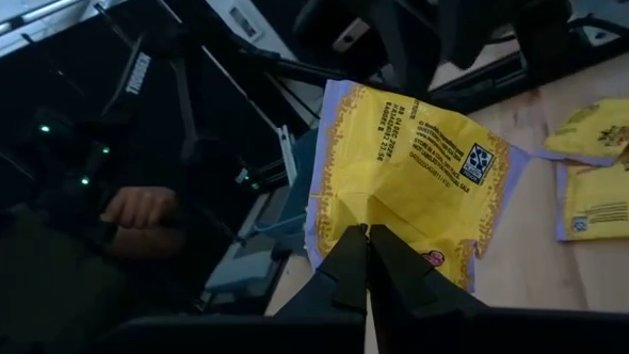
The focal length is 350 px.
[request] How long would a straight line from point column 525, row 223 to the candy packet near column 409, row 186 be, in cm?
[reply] 23.3 centimeters
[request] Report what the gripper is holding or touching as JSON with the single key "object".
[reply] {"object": "yellow packet with purple edges"}
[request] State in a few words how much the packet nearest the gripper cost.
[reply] Can't tell from the photo.
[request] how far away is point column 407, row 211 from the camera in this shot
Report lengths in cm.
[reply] 11.0 centimeters
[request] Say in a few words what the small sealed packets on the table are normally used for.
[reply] Holding snacks or candy
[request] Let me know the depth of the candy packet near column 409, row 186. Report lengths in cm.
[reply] 11.1 centimeters
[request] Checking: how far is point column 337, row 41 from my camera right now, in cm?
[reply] 22.2 centimeters
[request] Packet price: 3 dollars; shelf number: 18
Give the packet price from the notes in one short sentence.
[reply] The packet price is 3 dollars.
